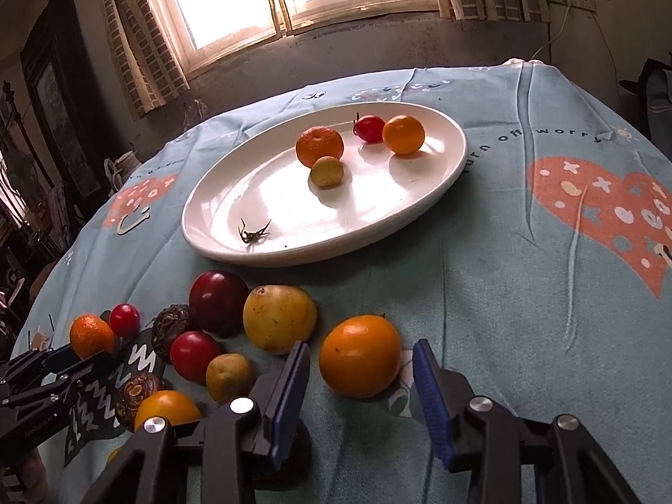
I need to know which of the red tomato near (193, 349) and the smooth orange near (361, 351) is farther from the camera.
the red tomato
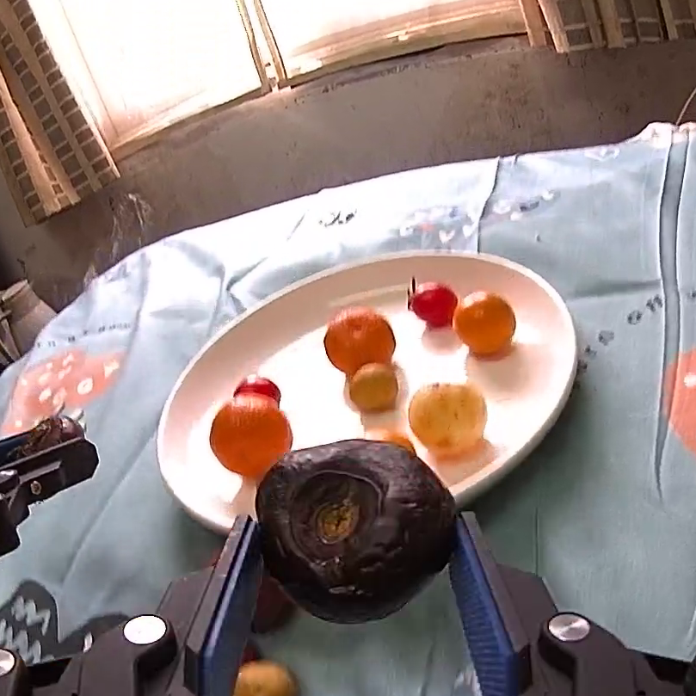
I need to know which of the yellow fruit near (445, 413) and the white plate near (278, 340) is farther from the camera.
the white plate
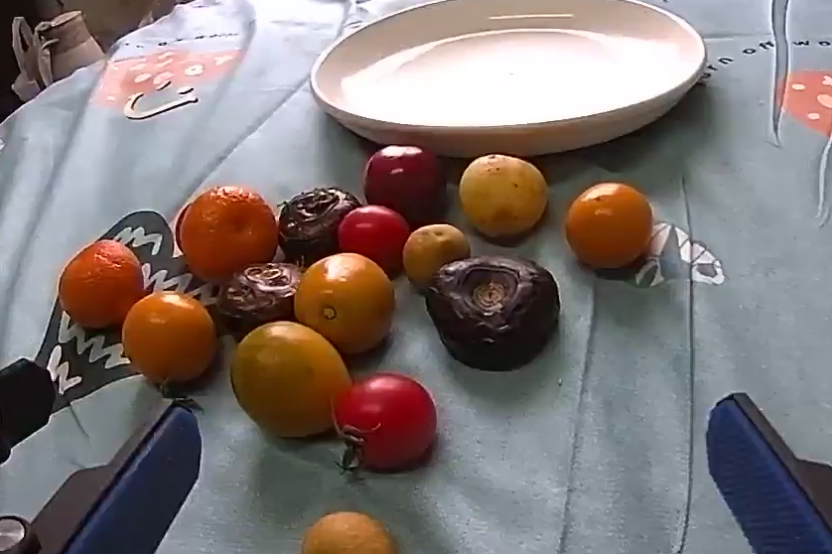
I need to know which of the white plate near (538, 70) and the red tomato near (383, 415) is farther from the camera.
the white plate
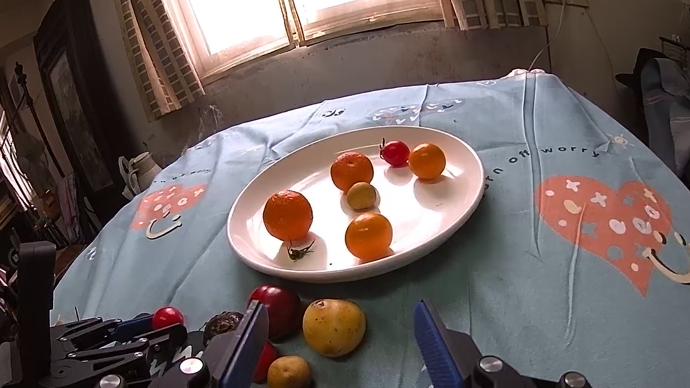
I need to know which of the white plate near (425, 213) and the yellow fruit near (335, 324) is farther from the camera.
the white plate
